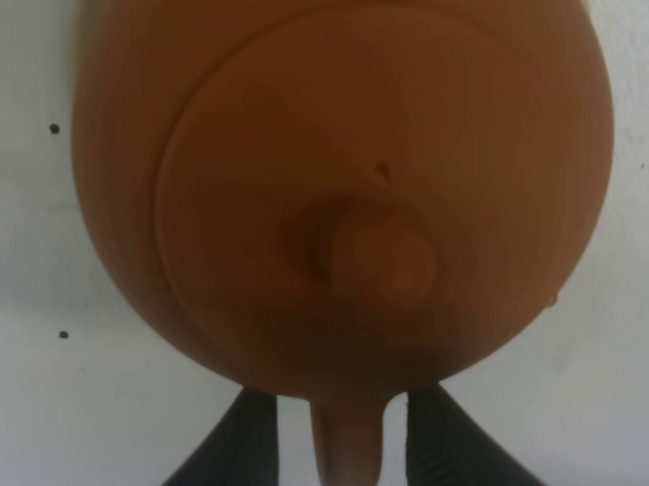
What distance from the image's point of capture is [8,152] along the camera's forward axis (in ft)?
0.480

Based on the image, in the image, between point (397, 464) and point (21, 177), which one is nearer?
point (21, 177)

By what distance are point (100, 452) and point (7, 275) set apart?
0.070m

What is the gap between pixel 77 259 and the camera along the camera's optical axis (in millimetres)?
163

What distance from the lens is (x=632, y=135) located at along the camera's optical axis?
0.517 feet

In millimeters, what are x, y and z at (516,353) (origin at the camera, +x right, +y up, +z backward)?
(59, -34, -196)

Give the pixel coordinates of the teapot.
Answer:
[345,182]

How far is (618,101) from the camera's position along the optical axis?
6.00 inches

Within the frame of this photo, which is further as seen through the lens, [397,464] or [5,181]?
[397,464]

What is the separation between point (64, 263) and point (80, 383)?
42 mm

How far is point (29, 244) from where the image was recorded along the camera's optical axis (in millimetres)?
160

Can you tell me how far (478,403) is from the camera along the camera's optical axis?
8.12 inches

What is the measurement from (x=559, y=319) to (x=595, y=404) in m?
0.043

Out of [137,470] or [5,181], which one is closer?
[5,181]

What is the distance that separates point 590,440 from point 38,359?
0.606 feet

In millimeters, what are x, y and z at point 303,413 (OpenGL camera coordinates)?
(-9, -55, -204)

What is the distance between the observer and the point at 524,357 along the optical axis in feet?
0.646

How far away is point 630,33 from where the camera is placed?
14.5 cm
